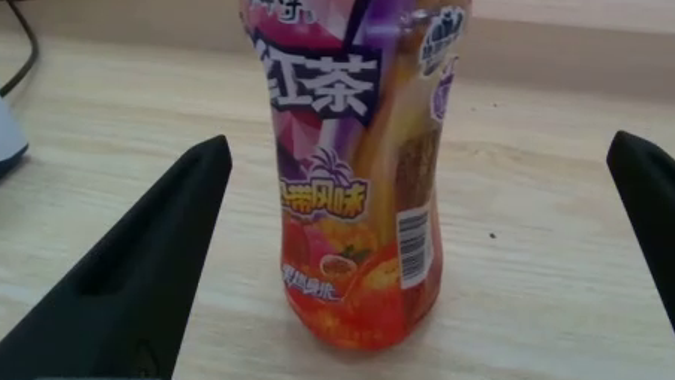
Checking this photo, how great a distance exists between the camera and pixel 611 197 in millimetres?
232

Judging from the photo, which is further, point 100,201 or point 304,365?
point 100,201

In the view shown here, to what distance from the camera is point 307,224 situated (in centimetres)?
14.9

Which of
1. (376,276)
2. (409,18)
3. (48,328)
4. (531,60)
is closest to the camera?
(48,328)

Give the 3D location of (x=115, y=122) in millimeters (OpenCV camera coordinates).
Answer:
(-135, -41, 311)

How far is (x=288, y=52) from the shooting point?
0.116 meters

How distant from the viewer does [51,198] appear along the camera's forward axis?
259 millimetres

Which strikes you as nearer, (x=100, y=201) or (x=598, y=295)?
(x=598, y=295)

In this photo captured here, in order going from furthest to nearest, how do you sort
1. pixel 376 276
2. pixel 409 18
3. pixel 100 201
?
1. pixel 100 201
2. pixel 376 276
3. pixel 409 18

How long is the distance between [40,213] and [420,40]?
0.219m

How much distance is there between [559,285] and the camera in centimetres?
19.7

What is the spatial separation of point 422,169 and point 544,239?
10.6 centimetres

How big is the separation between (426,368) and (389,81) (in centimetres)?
11.0

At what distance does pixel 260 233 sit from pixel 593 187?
168 millimetres

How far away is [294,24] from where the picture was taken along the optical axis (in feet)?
0.362

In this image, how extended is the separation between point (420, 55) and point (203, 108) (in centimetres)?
22.9

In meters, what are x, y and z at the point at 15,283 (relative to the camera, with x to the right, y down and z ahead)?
(-0.134, 0.039, 0.219)

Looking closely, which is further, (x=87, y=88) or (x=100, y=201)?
(x=87, y=88)

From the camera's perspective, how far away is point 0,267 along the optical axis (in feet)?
0.742

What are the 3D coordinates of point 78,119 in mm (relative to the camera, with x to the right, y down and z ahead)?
(-160, -44, 317)

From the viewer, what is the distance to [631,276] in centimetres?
19.7

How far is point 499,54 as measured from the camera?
350mm

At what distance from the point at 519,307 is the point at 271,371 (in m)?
0.098
